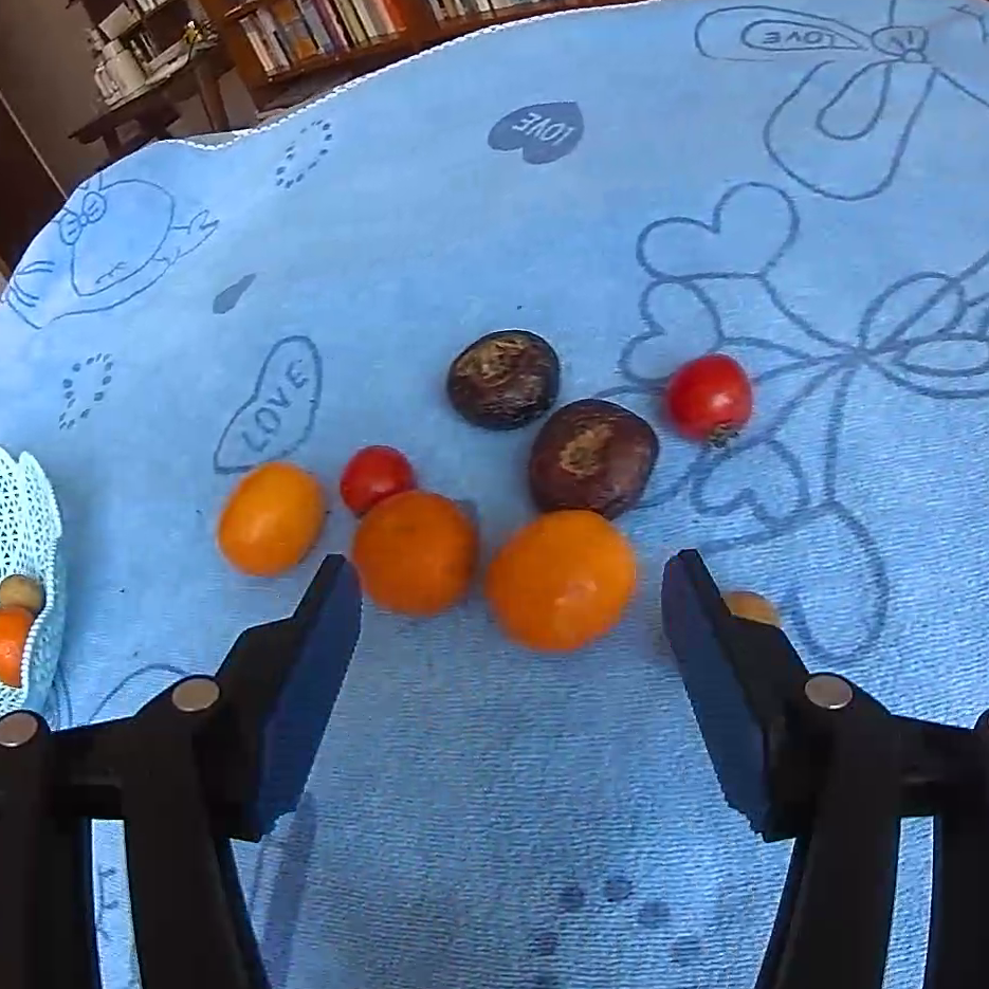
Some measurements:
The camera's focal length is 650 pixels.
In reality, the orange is 41 millimeters wide.
